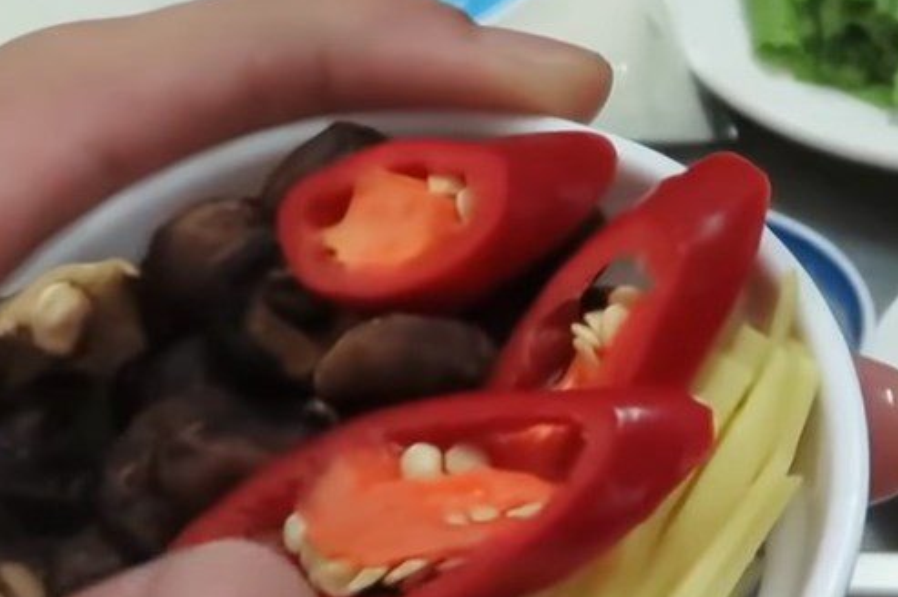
The distance from the camera to the sliced red chili pepper at x=461, y=501 comes out to 0.335 meters.
Straight-line distance, the sliced red chili pepper at x=461, y=501 to the shiitake mushroom at x=186, y=463: 0.037 meters.
The image puts the shiitake mushroom at x=186, y=463 at a depth of 0.342 meters.
